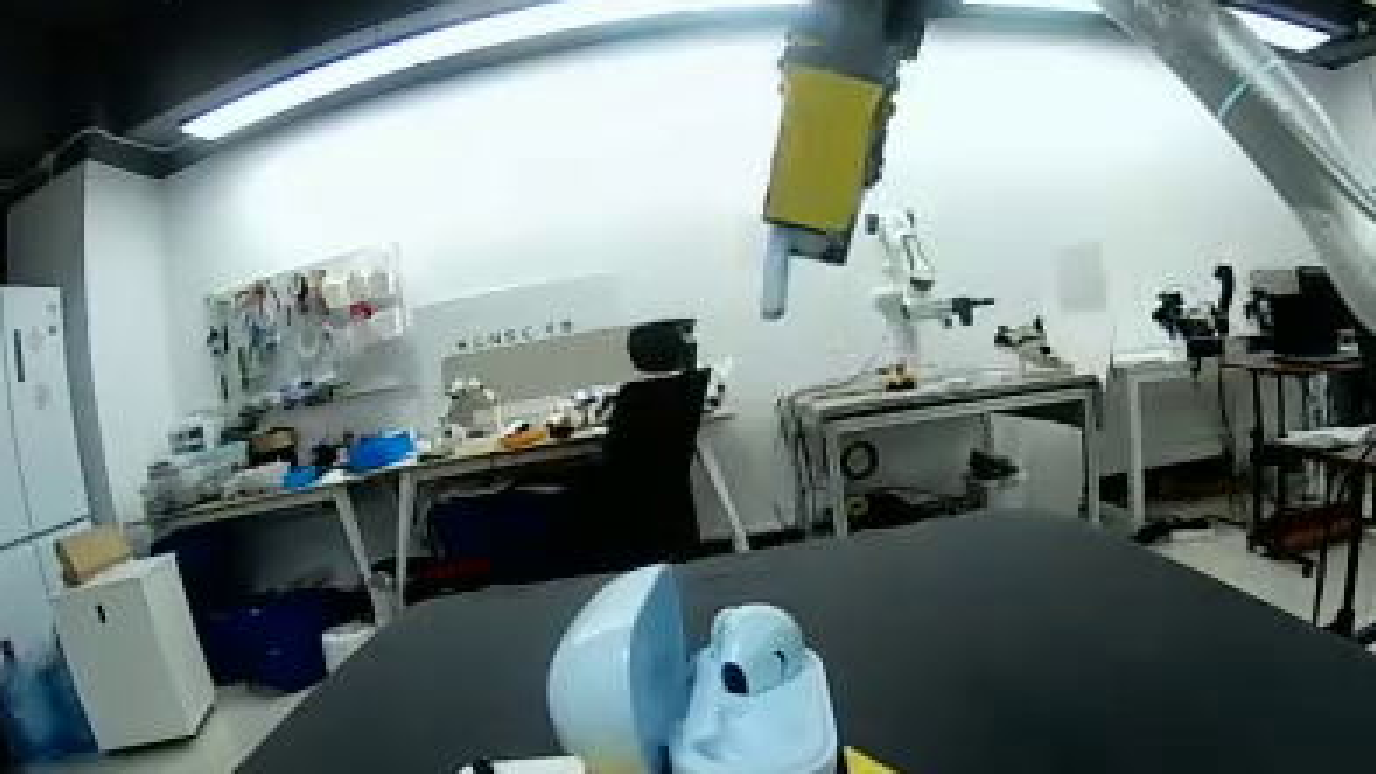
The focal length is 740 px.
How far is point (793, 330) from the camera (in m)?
3.088
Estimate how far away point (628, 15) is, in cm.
256.3
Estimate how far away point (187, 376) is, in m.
2.910
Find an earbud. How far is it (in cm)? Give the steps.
Pixel: (758, 646)
Edge pixels: (712, 647), (803, 647)
Apparent size = 803 − 712 = 91 px
Physical size ≈ 1.5 cm
Distance from the camera = focal length × physical size / apparent size = 740 × 1.5 / 91 = 12.2 cm
